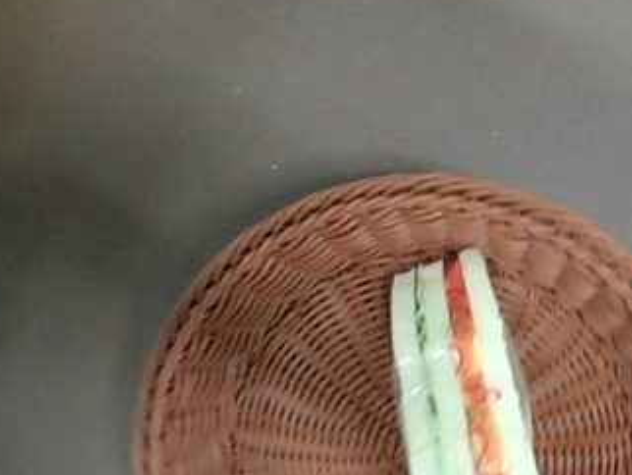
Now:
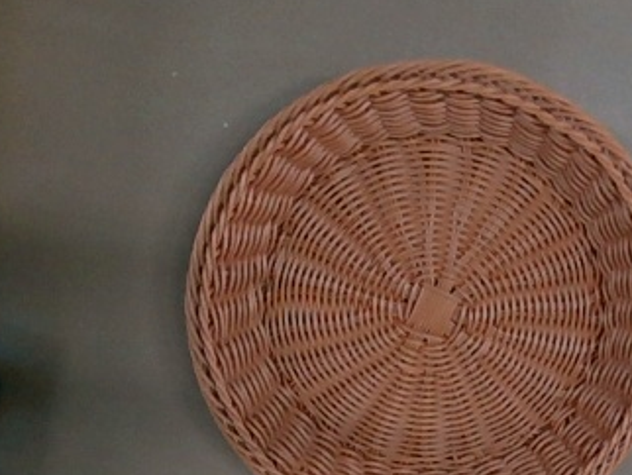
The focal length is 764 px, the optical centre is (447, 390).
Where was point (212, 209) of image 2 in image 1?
[217, 265]
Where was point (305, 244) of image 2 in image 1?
[313, 333]
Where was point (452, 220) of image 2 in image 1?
hidden
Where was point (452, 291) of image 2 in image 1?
hidden
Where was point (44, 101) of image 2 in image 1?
[80, 65]
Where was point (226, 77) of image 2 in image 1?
[294, 115]
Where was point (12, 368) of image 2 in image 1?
out of view
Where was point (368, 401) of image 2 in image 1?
out of view
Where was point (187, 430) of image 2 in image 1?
out of view
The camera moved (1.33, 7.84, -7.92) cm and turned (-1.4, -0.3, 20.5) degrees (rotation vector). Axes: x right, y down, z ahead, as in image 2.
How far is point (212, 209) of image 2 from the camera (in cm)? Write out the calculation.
In image 1: (217, 265)
Lens distortion: small
Corrected for the turn = (217, 265) rotated by (1.4, 0.3, -20.5) degrees = (188, 334)
Disparity in y = 334 − 209 = 125 px
Pixels from centre = 334 − 390 = -56 px
Depth = (focal length × move down − pixels from centre × move ahead) / disparity = (764 × 7.84 − (-56) × (-7.92)) / 125 = (5989.76 − 443.52) / 125 = 5546.24 / 125 = 44.4 cm
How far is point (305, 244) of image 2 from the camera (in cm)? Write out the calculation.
In image 1: (313, 333)
Lens distortion: small
Corrected for the turn = (313, 333) rotated by (1.4, 0.3, -20.5) degrees = (302, 365)
Disparity in y = 365 − 244 = 121 px
Pixels from centre = 365 − 390 = -25 px
Depth = (focal length × move down − pixels from centre × move ahead) / disparity = (764 × 7.84 − (-25) × (-7.92)) / 121 = (5989.76 − 198) / 121 = 5791.76 / 121 = 47.9 cm
